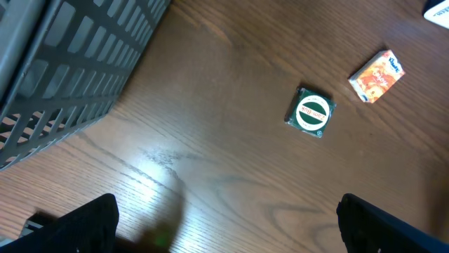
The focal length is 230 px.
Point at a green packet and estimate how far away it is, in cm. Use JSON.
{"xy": [309, 115], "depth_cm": 36.3}
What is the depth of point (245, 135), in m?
0.385
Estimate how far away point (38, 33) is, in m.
0.117
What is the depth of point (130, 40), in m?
0.264
